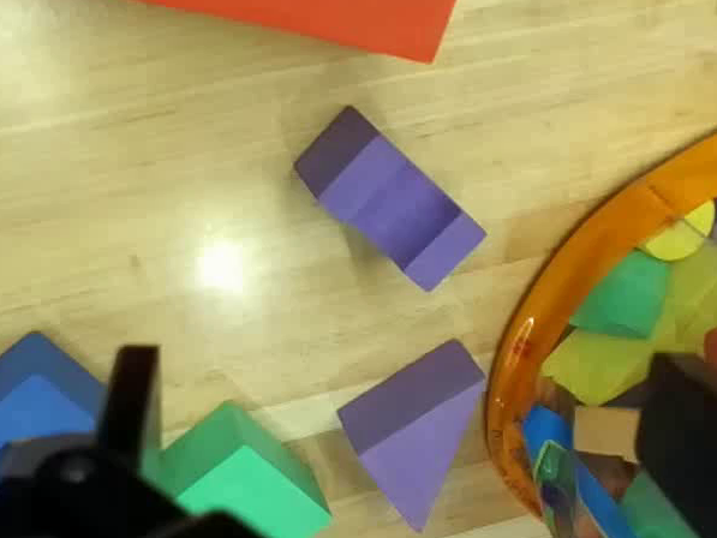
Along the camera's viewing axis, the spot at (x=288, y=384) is 449 mm out.
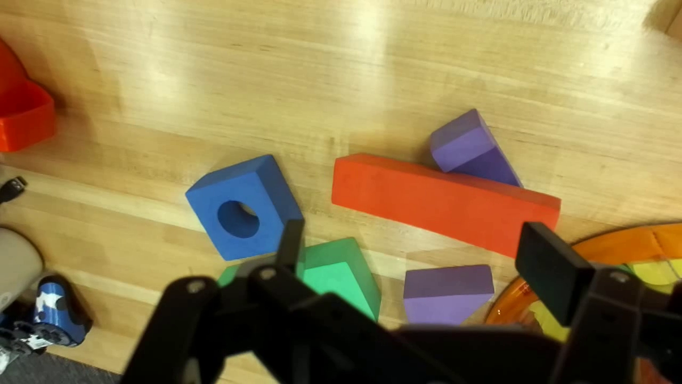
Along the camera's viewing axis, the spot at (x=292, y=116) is 316 mm out.
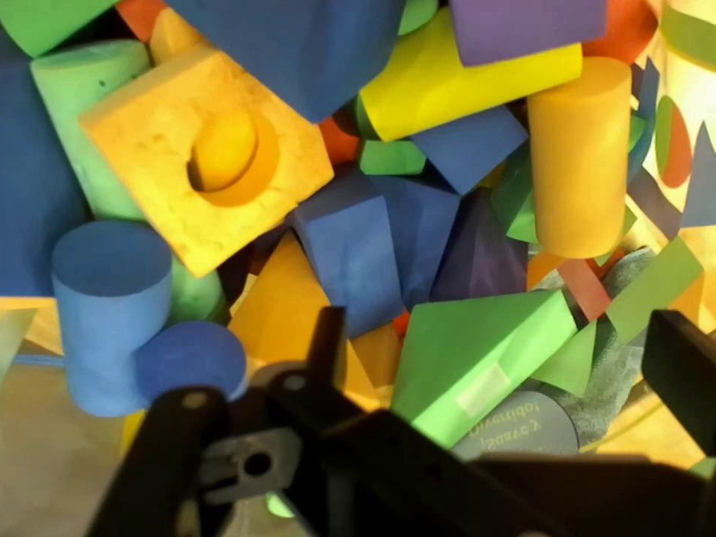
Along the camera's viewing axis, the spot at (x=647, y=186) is 242 mm out.
